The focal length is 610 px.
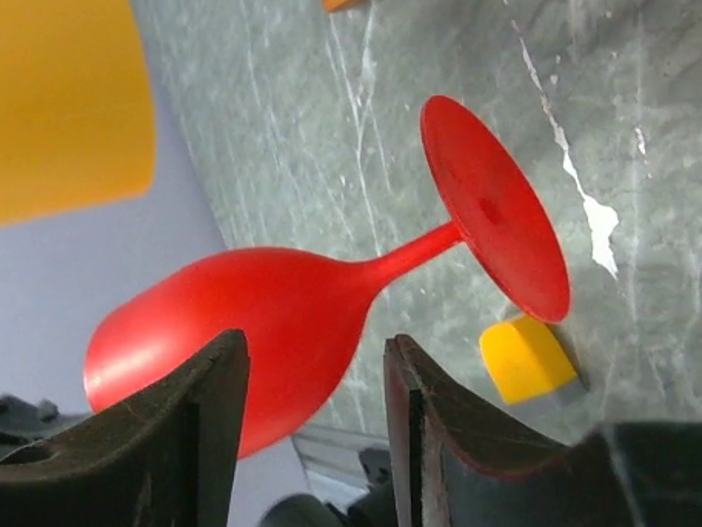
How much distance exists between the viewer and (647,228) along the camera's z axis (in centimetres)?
25.0

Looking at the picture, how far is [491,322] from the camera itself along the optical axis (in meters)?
0.355

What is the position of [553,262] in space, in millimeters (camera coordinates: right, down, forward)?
(63, 0, 188)

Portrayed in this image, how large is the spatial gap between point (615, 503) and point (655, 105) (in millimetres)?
232

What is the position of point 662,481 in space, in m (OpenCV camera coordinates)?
(0.017, 0.012, 0.032)

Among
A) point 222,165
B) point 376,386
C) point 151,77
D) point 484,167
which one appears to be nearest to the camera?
point 484,167

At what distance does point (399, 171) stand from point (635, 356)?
17.5cm

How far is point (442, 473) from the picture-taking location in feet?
0.239

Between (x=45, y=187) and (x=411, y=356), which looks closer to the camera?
(x=411, y=356)

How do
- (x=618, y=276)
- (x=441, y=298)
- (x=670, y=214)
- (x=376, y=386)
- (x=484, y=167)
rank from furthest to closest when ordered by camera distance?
(x=376, y=386) → (x=441, y=298) → (x=618, y=276) → (x=670, y=214) → (x=484, y=167)

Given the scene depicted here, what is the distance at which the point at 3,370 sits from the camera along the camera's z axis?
0.614 m

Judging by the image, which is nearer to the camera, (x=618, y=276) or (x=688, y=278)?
(x=688, y=278)

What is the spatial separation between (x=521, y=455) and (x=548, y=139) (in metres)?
0.228

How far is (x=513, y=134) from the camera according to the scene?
0.294 metres

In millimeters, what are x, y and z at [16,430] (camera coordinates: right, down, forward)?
(-152, 76, 268)

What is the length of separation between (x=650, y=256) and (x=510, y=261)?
4.42 inches

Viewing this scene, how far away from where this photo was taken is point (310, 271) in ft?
0.678

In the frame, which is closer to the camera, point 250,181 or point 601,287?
point 601,287

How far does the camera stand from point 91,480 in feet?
0.202

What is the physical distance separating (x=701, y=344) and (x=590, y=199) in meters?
0.075

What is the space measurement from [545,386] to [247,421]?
16.4 centimetres

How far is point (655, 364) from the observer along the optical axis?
0.269 meters

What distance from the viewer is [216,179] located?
2.188 ft
